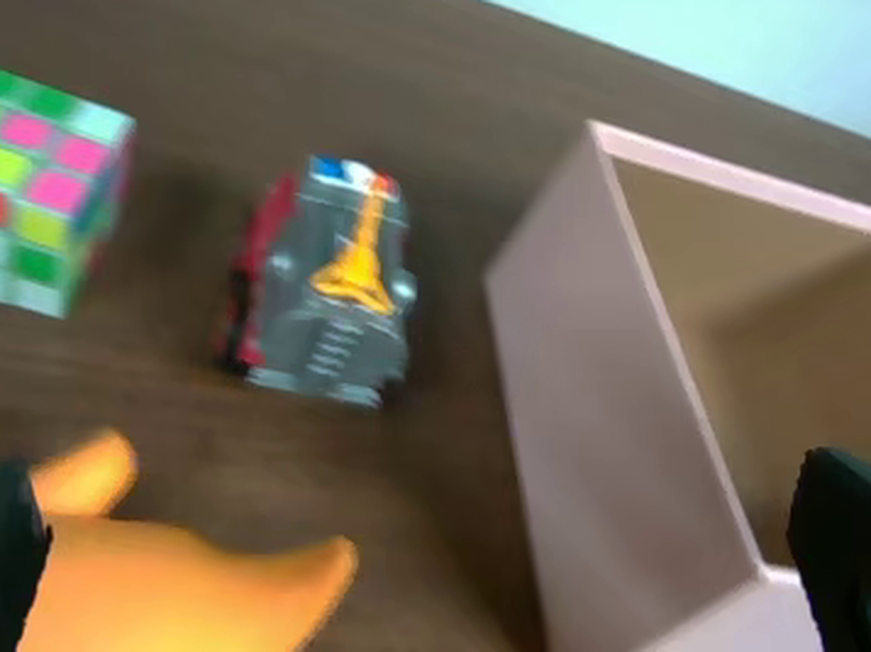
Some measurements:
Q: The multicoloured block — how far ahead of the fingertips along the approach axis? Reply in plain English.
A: Projected onto the approach axis, the distance from the fingertips to the multicoloured block comes to 16.2 centimetres.
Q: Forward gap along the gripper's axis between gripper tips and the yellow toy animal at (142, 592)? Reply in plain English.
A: Along where the gripper points, the separation between its tips and the yellow toy animal at (142, 592) is 5.0 centimetres.
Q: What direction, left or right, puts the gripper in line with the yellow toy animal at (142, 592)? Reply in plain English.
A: The yellow toy animal at (142, 592) is positioned to the gripper's left.
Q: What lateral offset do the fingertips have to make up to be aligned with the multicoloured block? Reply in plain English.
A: Measured left/right from the fingertips, the multicoloured block sits 13.3 centimetres left.
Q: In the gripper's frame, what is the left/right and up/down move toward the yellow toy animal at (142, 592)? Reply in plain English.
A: In the gripper's own frame, pointing the fingers straight at the yellow toy animal at (142, 592) calls for a shift of 6.3 centimetres left and 8.2 centimetres down.
